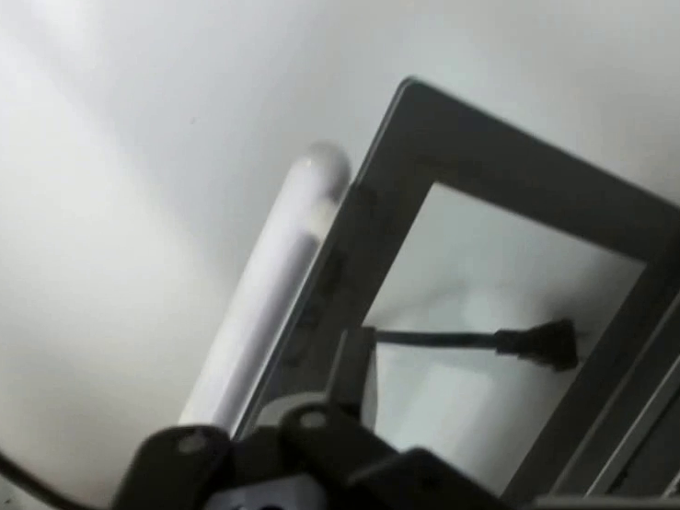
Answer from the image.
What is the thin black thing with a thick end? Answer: a cable with a connector
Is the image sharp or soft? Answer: soft and slightly blurry
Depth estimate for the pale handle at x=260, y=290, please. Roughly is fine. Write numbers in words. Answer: thirty-five centimetres
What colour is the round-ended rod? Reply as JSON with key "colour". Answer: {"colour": "white"}
